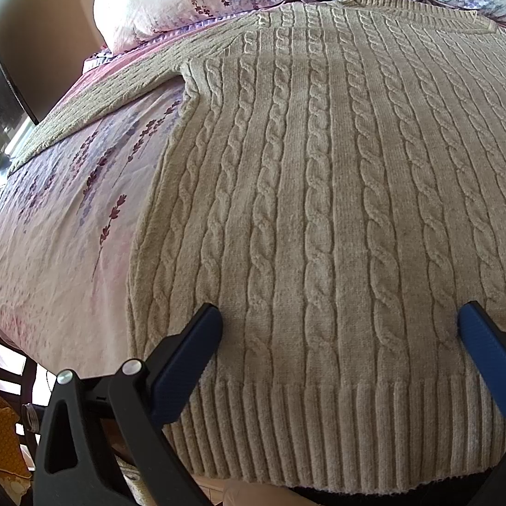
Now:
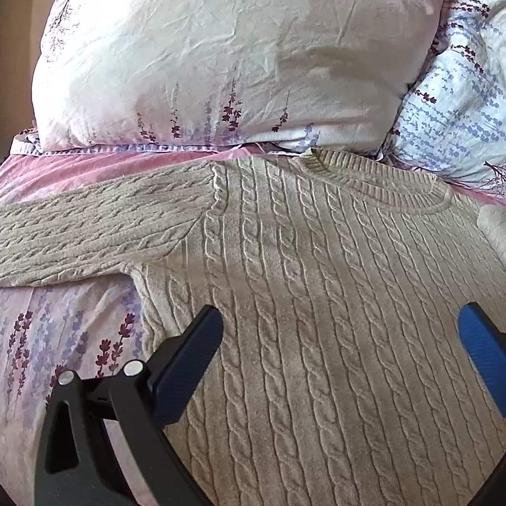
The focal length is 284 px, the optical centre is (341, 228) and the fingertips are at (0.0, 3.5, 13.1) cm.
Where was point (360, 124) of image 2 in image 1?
out of view
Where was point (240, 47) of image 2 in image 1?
out of view
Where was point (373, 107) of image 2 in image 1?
out of view
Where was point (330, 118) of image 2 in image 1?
out of view
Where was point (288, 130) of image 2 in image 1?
out of view
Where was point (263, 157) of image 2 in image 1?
[302, 3]
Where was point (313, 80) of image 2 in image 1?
out of view
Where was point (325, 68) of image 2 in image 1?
out of view
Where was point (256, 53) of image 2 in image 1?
out of view
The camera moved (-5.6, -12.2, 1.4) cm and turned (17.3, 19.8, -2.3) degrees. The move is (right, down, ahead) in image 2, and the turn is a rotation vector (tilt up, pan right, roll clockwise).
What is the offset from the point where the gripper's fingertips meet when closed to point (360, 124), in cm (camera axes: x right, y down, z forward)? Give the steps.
Match in image 1: out of view, so can't triangulate
Depth by eye ≈ 32.8 cm
Right of the camera ≈ 2.4 cm
Down from the camera ≈ -12.7 cm
From the fingertips = (right, down, depth) − fingertips = (2.4, -12.7, 32.8) − (0.0, 3.5, 13.1) = (2.4, -16.2, 19.7) cm
If I closed now, would that point be between the fingertips? no
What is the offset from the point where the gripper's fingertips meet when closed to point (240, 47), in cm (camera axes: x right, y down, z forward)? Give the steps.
Match in image 1: out of view, so can't triangulate
Depth by eye ≈ 21.5 cm
Right of the camera ≈ -9.6 cm
Down from the camera ≈ -17.1 cm
From the fingertips = (right, down, depth) − fingertips = (-9.6, -17.1, 21.5) − (0.0, 3.5, 13.1) = (-9.6, -20.6, 8.4) cm
If I closed now, would that point be between the fingertips? no
